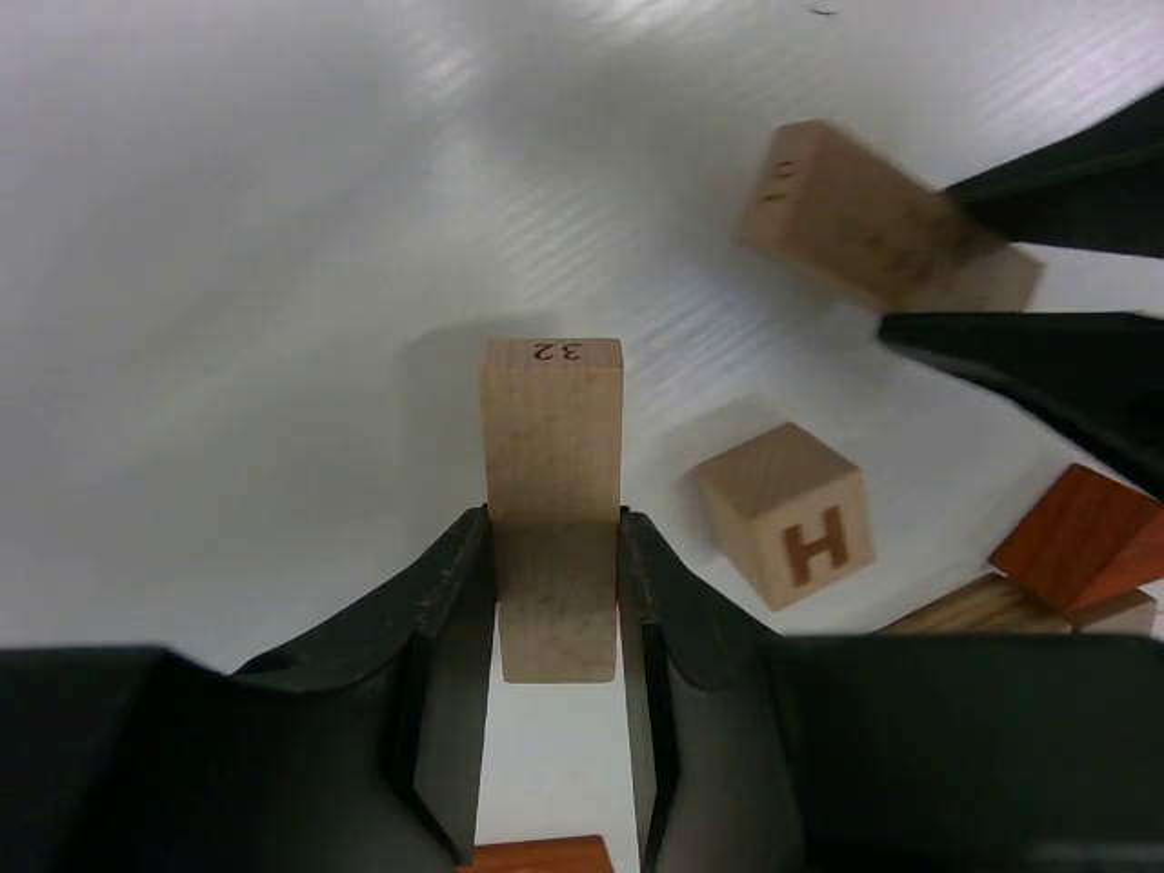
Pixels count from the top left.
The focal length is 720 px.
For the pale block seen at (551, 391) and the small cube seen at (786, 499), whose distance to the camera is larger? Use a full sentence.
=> Of the pale block seen at (551, 391) and the small cube seen at (786, 499), the one farther from the camera is the small cube.
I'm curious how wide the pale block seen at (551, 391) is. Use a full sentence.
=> For the pale block seen at (551, 391), the width is 24 mm.
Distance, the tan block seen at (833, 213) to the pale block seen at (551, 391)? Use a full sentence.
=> The straight-line distance between the tan block seen at (833, 213) and the pale block seen at (551, 391) is 66 mm.
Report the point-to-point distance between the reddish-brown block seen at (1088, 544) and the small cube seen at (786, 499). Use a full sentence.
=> The 3D distance between the reddish-brown block seen at (1088, 544) and the small cube seen at (786, 499) comes to 117 mm.
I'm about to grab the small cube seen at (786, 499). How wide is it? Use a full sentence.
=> Width-wise, the small cube seen at (786, 499) comes in at 40 mm.
